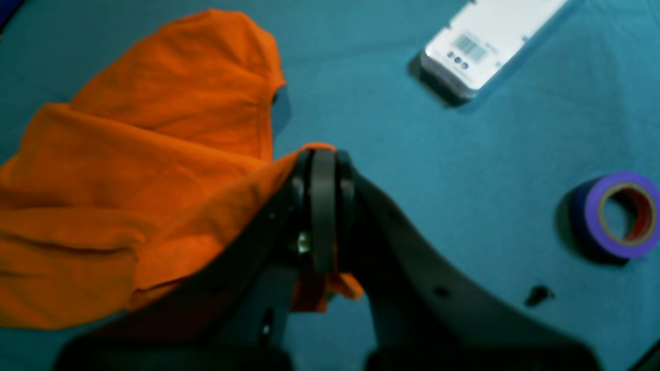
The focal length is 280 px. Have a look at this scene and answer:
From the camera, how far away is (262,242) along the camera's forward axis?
7.2cm

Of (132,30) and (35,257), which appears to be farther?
(132,30)

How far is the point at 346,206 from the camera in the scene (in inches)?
3.55

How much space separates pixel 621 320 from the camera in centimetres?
17.1

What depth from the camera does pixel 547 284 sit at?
0.180 metres

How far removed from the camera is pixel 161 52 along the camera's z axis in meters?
0.224

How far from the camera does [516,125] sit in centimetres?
19.4

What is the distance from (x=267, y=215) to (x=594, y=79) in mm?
241

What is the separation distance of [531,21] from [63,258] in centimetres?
35.9

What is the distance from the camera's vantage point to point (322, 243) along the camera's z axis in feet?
0.308

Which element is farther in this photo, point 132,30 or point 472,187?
point 132,30

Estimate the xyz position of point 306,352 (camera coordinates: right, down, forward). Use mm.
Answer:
(-17, 117, 199)

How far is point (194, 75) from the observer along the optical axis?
22.3cm

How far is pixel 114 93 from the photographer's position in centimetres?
23.0

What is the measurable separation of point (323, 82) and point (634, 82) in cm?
21.4

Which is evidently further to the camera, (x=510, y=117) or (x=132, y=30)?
(x=132, y=30)

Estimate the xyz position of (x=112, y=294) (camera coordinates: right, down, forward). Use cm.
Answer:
(-15.1, 7.5, 19.3)

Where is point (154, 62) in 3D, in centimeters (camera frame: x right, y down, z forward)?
(-14.0, -9.9, 22.4)

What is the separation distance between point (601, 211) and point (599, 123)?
0.208 feet

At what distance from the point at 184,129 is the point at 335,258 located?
0.187 m

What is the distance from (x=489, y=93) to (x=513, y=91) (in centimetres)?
1.6
